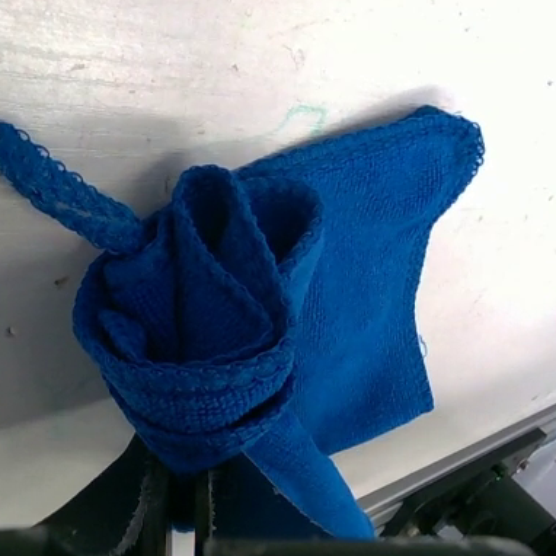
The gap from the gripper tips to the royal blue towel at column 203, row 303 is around 50 millimetres.
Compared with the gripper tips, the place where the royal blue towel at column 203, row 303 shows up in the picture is higher.
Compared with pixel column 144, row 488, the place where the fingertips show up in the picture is higher.
